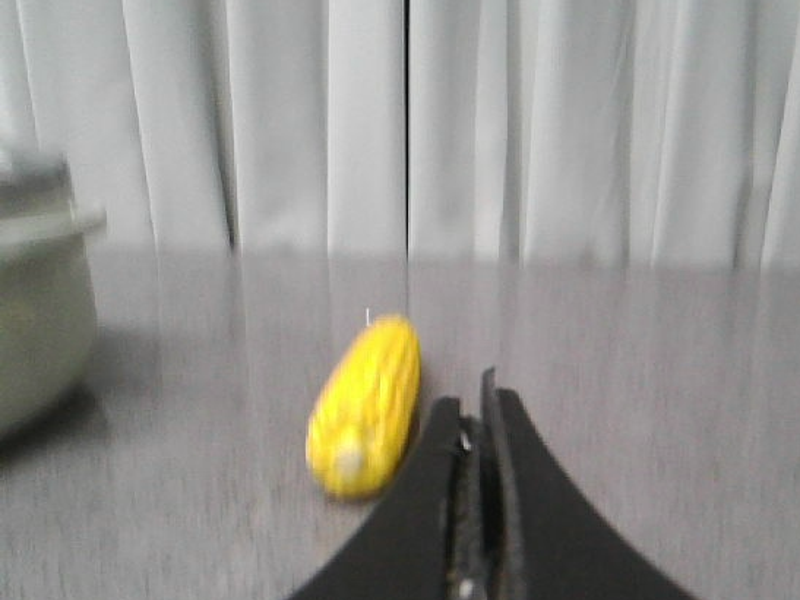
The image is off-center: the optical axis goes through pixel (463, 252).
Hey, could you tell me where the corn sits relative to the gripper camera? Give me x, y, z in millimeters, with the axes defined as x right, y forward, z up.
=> [-49, 350, -79]
